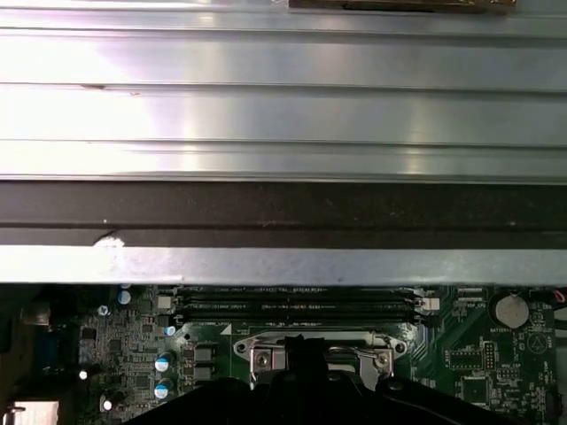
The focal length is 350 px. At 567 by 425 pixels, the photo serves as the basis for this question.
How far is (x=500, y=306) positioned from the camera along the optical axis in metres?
0.21

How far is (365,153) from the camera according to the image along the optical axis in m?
0.24

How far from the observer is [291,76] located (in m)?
0.24

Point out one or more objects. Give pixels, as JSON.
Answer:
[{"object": "case wall", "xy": [284, 213]}]

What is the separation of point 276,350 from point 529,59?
0.26 metres

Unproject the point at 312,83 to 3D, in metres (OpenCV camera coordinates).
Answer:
(0.020, -0.092, 0.241)

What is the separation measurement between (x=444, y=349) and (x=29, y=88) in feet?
1.06

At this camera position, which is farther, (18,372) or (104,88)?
(104,88)

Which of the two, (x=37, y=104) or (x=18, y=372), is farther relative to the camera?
(x=37, y=104)

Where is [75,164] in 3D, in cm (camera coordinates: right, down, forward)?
(-14.4, -3.7, 24.1)

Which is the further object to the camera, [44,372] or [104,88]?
[104,88]

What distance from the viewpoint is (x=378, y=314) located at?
0.21 m

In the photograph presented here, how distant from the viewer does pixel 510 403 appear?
20.7 centimetres

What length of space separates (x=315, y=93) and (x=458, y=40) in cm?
10.9

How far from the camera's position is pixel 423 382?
0.21 metres

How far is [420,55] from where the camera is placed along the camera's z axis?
24.5cm

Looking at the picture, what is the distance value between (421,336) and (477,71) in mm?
186

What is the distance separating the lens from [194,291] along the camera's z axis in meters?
0.20
